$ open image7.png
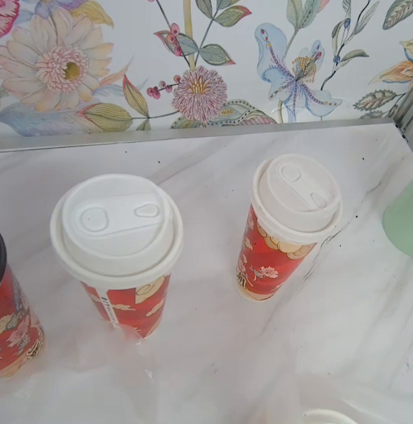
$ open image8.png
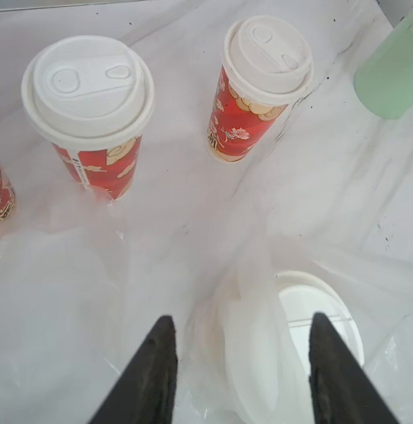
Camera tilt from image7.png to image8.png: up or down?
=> down
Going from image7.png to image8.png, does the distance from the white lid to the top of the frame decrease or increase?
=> decrease
